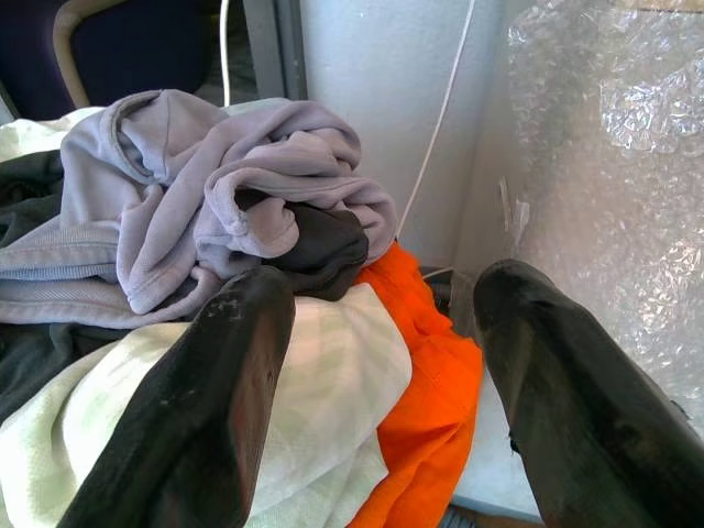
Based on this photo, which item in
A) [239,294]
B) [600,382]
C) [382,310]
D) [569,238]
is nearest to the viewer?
[600,382]

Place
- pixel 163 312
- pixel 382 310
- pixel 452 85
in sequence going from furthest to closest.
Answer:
pixel 452 85
pixel 382 310
pixel 163 312

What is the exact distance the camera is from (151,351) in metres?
0.16

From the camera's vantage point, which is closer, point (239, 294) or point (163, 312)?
point (239, 294)

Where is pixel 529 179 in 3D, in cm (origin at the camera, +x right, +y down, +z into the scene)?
(12.7, -6.2, 33.1)

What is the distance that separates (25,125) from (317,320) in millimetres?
314

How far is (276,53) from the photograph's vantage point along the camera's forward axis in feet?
2.44

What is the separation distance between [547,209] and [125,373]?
28.3 centimetres

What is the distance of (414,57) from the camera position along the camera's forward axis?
2.514 feet

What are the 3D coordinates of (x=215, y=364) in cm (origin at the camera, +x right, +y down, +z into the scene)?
(-2.1, 1.5, 6.5)

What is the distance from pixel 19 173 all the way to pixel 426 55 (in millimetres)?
658

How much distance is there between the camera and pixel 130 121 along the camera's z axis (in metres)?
0.25

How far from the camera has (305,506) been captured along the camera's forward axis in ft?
0.54

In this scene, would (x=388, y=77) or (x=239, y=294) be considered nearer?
(x=239, y=294)

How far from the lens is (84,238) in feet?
0.74

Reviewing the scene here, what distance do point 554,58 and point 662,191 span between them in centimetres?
10.0

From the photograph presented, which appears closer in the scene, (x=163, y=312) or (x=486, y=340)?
(x=486, y=340)

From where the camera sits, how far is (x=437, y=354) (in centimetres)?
25.7

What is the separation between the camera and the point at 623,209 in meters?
0.28

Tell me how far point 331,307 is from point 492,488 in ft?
2.00

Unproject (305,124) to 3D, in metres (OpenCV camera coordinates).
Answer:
(-0.036, -0.096, 0.310)

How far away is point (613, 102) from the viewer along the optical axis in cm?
25.3

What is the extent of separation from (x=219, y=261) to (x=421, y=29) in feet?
2.21
